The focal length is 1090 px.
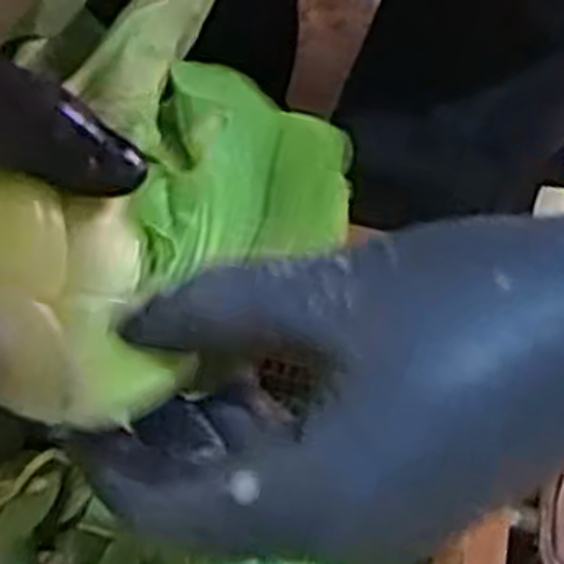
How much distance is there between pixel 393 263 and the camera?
0.702 ft

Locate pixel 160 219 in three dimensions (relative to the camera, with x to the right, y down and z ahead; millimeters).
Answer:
(-30, -15, 265)

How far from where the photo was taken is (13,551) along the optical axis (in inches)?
29.39

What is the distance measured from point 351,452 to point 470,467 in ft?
0.080

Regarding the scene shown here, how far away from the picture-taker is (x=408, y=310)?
0.210 meters

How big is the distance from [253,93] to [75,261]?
8.6 cm

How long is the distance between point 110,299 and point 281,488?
2.51 inches

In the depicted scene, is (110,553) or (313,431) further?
(110,553)

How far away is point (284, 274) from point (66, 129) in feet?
0.195

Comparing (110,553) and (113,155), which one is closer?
(113,155)

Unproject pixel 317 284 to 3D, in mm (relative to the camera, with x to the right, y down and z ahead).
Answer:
(7, 1, 217)

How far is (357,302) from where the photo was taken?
0.213 meters

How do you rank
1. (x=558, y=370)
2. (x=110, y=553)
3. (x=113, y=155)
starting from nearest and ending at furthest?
(x=558, y=370)
(x=113, y=155)
(x=110, y=553)

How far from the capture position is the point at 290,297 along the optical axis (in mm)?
219

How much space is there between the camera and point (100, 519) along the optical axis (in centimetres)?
76.6

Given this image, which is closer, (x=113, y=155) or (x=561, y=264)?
(x=561, y=264)

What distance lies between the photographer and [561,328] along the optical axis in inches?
8.15

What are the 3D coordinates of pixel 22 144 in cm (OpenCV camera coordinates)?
(-5.6, -3.0, 23.6)

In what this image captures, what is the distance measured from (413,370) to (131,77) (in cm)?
10.9

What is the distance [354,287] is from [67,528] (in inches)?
23.57

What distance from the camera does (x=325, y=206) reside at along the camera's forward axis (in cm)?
26.6

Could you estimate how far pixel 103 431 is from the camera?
0.245 meters

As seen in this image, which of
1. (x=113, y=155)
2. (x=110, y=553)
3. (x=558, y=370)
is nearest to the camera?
(x=558, y=370)
